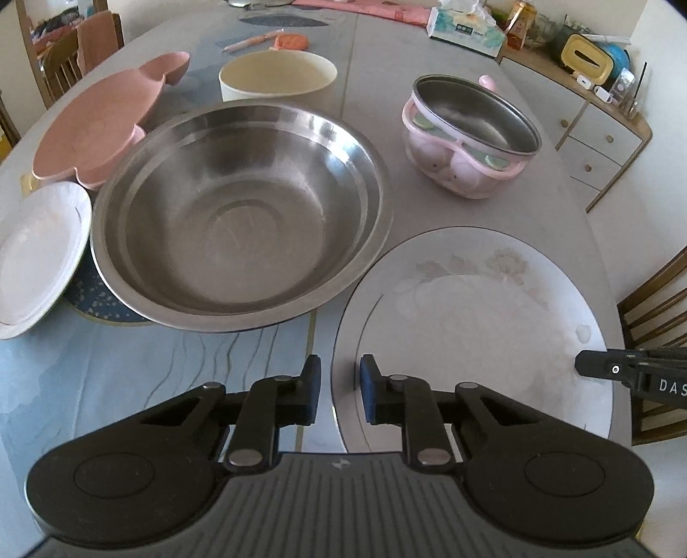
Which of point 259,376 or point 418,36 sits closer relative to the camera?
point 259,376

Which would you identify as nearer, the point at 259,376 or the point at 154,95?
the point at 259,376

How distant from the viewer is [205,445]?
0.219 ft

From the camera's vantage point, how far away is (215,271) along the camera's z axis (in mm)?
207

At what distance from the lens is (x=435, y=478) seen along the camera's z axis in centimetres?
5.2

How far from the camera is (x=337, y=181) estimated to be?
0.222 meters

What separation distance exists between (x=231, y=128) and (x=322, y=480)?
24.8 cm

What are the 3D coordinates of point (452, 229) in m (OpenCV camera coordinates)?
(0.073, -0.037, 0.200)

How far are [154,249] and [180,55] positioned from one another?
0.950 feet

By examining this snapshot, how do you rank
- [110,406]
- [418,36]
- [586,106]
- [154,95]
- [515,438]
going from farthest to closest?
[586,106], [418,36], [154,95], [110,406], [515,438]

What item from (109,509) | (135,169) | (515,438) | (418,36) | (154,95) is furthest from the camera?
(418,36)

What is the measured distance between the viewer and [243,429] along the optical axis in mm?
69

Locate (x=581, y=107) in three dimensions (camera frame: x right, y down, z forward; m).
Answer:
(0.651, -0.484, 0.583)

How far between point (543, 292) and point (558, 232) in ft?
0.407

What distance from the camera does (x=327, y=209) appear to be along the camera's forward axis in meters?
0.234

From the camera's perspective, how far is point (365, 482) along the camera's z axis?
5.2cm

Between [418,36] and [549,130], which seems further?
[549,130]

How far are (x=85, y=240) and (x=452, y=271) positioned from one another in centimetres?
26.9

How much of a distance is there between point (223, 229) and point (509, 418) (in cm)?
21.4

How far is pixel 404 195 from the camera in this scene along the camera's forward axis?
10.38 inches

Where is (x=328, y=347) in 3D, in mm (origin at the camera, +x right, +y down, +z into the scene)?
(-7, 38, 194)

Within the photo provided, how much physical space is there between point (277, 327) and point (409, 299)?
0.083 metres

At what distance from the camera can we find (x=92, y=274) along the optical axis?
192 millimetres
